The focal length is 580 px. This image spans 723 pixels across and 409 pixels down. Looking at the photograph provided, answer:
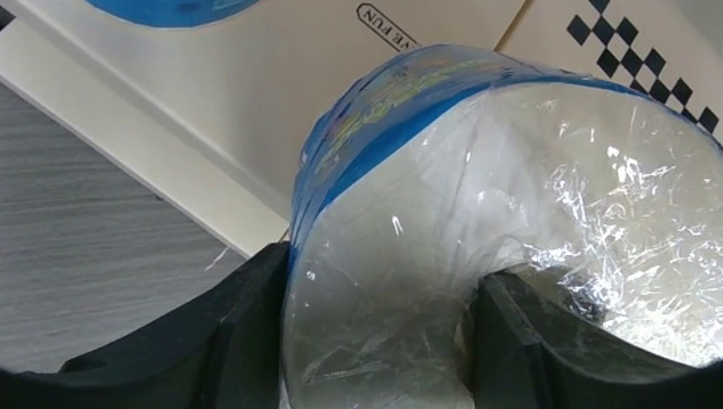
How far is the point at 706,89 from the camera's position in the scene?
12.56 inches

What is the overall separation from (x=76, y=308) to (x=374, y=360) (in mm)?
342

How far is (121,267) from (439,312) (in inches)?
13.60

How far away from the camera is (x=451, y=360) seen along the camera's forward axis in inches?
5.00

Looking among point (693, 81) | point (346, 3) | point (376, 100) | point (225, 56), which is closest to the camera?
point (376, 100)

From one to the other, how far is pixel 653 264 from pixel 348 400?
73 mm

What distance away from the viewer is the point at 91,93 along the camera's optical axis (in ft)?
1.28

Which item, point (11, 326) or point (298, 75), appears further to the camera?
point (11, 326)

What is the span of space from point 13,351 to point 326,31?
0.31 m

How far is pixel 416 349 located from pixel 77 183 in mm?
356

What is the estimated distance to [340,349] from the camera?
0.407ft

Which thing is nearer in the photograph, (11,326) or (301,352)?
(301,352)

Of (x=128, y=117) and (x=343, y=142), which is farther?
(x=128, y=117)

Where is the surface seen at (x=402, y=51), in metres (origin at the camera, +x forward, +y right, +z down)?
(0.249, 0.018, -0.067)

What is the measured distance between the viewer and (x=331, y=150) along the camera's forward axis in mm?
138

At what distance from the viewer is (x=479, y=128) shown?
11.4 cm

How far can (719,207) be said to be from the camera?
12.1 cm

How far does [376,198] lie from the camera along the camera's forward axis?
0.12 m

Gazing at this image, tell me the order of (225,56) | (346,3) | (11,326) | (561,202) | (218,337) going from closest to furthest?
1. (218,337)
2. (561,202)
3. (225,56)
4. (346,3)
5. (11,326)

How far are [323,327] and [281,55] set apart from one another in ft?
0.46

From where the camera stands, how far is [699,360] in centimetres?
13.2

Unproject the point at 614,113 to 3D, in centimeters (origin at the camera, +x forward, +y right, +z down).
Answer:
(11.4, 5.2, -1.9)

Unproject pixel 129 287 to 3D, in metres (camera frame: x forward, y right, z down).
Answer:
(0.415, -0.164, 0.059)
